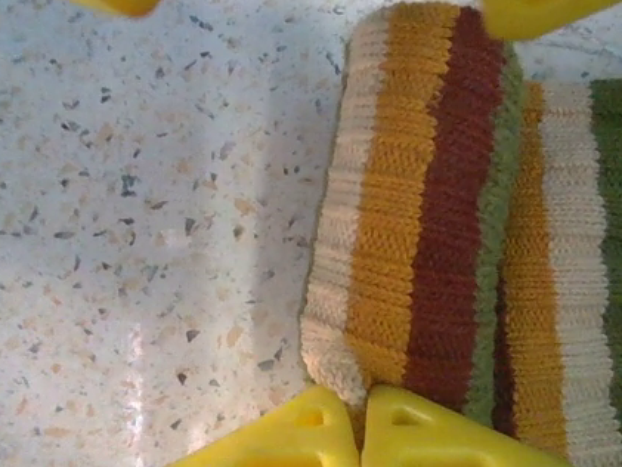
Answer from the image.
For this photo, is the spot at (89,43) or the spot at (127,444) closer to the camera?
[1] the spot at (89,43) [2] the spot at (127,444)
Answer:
[2] the spot at (127,444)
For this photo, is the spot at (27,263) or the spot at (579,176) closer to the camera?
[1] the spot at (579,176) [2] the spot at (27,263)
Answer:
[1] the spot at (579,176)
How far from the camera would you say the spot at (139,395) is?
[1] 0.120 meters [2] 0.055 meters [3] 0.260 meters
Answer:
[1] 0.120 meters
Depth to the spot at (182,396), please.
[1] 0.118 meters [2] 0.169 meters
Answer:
[1] 0.118 meters
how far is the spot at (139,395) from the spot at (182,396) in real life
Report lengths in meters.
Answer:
0.009 meters
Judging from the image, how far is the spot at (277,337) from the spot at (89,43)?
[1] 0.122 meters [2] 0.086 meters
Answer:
[2] 0.086 meters
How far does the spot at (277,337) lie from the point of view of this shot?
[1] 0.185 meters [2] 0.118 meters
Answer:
[2] 0.118 meters
